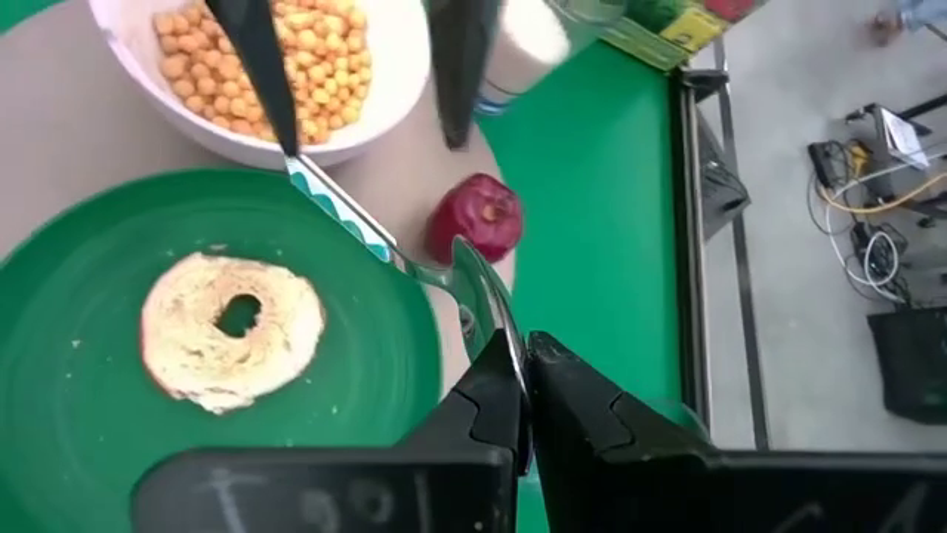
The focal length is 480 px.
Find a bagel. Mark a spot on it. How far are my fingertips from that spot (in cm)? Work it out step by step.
Where the fingertips would meet: pixel (525, 351), depth: about 10.9 cm
Bagel: pixel (215, 369), depth: about 27.7 cm
Ahead = object depth - fingertip depth = 27.7 - 10.9 = 16.8 cm
Right of the fingertips: about -16.4 cm
Down from the fingertips: about 4.0 cm
Straight-line distance = sqrt(ahead^2 + right^2 + down^2) = sqrt(16.8^2 + (-16.4)^2 + 4.0^2) = 23.8 cm
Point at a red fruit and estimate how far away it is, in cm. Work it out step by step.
Location: (478, 213)
Edges: (429, 218), (521, 218)
Size in the image = 521 - 429 = 92 px
Real size: about 6.5 cm
Depth = focal length * real size / size in the image = 480 * 6.5 / 92 = 33.9 cm
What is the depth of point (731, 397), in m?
1.743
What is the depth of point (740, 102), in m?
2.315
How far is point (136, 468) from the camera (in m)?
0.269
